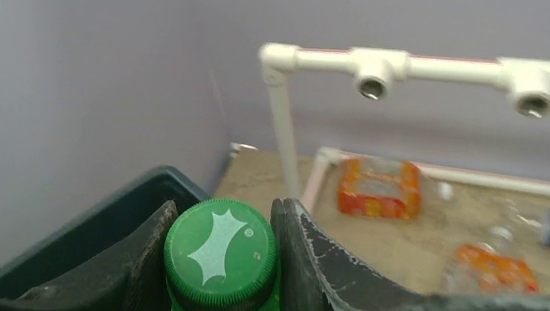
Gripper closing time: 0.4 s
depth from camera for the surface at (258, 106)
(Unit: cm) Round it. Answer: Approx. 87 centimetres
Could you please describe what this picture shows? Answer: A dark gripper holds an object with a round green top bearing a pale star-like shape, with a dark bin to the left and a white pipe frame and orange-labelled bottles on a brown surface behind.
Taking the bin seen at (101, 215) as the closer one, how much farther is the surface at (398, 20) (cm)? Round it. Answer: Approx. 20 centimetres
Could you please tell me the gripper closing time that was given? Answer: 0.4 s
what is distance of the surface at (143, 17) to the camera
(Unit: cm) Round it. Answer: Approx. 63 centimetres
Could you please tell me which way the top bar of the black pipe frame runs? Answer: The pipe frame is white, not black; its top bar runs roughly horizontally.
